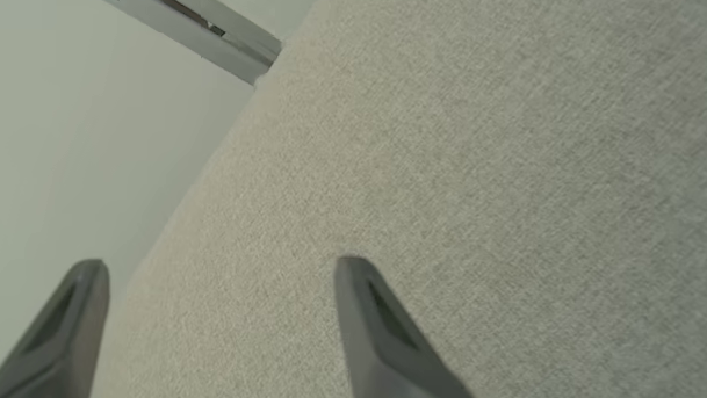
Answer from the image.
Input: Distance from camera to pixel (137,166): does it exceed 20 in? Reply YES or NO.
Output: YES
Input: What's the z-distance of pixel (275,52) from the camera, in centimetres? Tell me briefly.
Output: Measured from the camera, pixel (275,52) is 86.1 cm away.
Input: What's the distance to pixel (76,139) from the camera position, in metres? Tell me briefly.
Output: Pixel (76,139) sits 0.821 m from the camera.
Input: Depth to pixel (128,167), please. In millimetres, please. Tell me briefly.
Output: In camera coordinates, pixel (128,167) has a depth of 874 mm.
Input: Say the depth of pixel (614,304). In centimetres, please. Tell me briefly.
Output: Pixel (614,304) sits 19.4 cm from the camera.
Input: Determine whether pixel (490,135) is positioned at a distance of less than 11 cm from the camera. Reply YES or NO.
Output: NO
